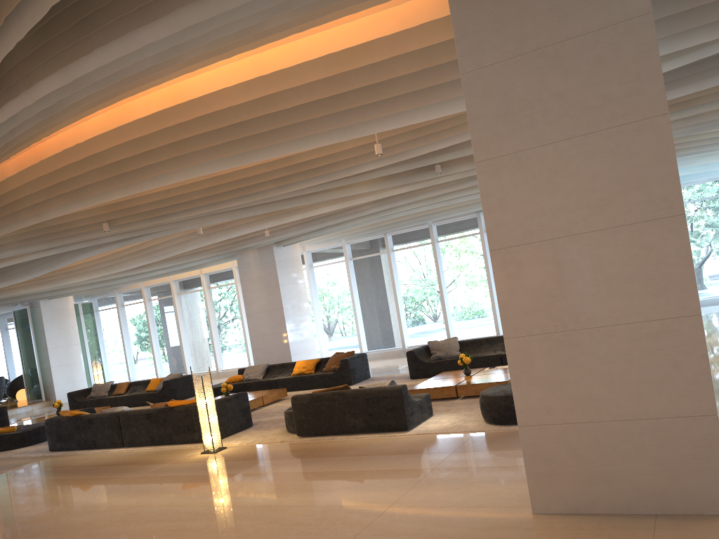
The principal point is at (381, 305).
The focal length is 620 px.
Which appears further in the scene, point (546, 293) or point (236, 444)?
point (236, 444)

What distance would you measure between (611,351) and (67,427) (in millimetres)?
9434

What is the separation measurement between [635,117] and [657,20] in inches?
94.0

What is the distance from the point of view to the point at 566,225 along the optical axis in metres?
4.13

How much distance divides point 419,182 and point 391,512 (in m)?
7.16

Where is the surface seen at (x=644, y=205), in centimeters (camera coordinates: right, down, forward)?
(165, -62, 391)

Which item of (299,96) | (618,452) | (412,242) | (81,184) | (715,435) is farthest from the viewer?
(412,242)

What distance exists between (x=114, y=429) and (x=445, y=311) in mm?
9413

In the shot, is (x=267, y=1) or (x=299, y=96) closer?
(x=267, y=1)

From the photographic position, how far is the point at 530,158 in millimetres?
4192

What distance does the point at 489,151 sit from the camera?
431cm

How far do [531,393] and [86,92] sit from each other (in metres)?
4.18

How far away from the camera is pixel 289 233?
1451 cm

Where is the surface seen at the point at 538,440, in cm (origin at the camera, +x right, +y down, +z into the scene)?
(109, 94, 432)

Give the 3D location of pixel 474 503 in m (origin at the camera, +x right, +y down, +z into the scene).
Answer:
(0.72, 1.52, 4.78)

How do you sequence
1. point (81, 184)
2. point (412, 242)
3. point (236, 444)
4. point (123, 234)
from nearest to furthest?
point (81, 184) → point (236, 444) → point (123, 234) → point (412, 242)

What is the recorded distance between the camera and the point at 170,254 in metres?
14.7

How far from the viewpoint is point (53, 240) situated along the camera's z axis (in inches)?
417

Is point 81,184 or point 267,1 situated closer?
point 267,1

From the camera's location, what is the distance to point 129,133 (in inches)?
267

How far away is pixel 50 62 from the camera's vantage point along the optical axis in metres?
4.33

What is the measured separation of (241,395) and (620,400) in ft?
22.4

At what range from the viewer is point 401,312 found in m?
17.6
